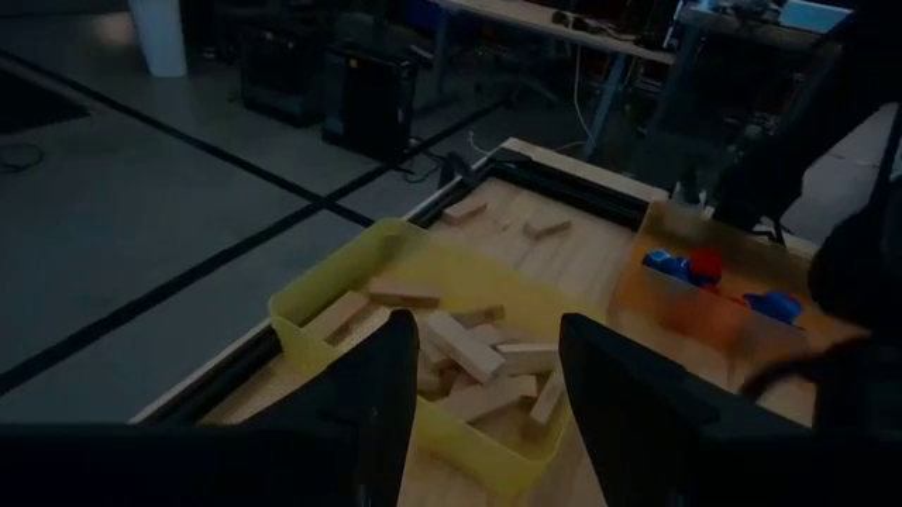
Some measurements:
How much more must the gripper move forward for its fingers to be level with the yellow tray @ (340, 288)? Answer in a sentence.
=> Along the tool axis, the yellow tray @ (340, 288) sits beyond the tool tip by 329 mm.
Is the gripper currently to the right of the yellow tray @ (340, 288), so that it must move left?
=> Yes
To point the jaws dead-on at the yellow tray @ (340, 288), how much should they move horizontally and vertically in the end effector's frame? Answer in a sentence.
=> To center the yellow tray @ (340, 288) on the tool axis, the gripper moves 127 mm left and 132 mm down.
